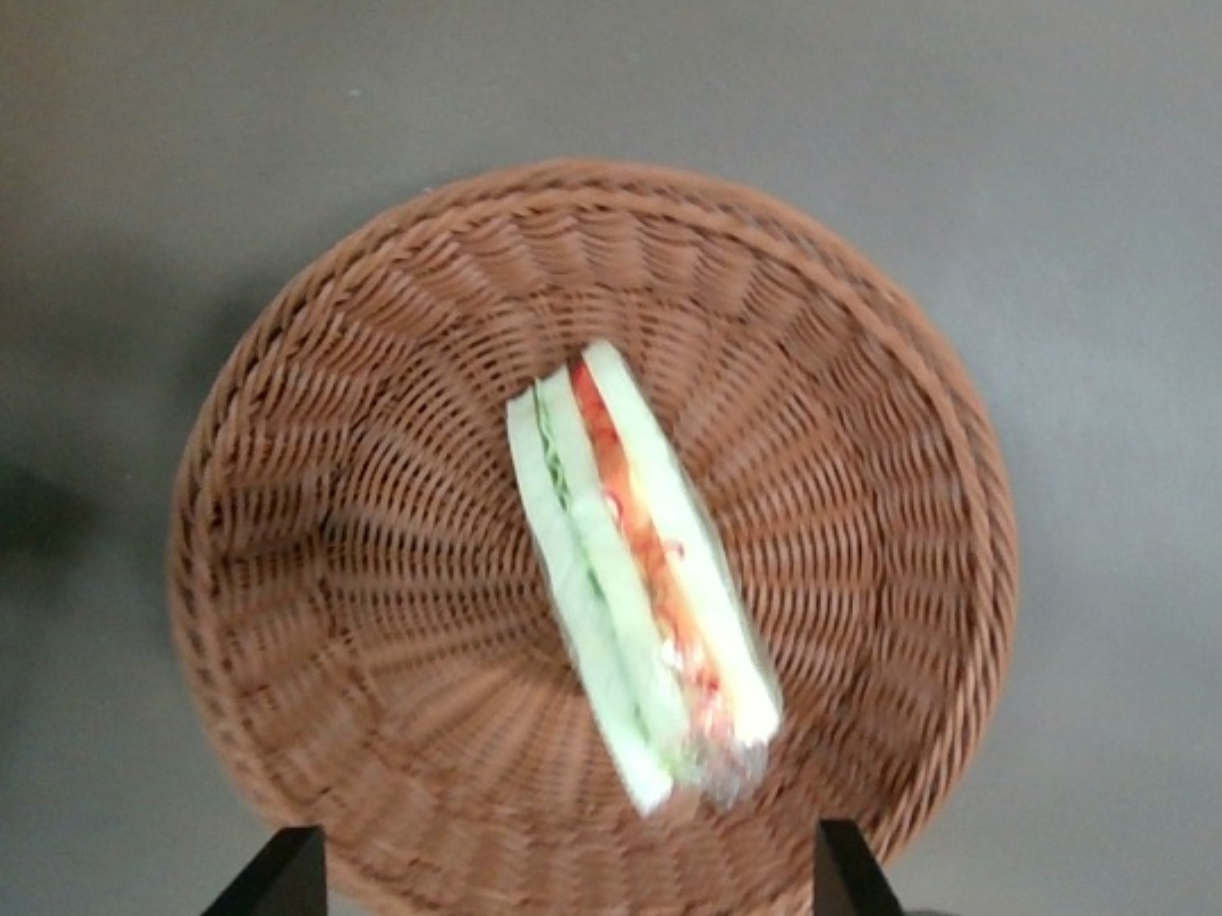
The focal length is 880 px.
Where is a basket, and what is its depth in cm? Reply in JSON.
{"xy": [384, 683], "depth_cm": 35.1}
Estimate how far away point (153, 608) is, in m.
0.352
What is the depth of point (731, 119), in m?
0.328
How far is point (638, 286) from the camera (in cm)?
32.5
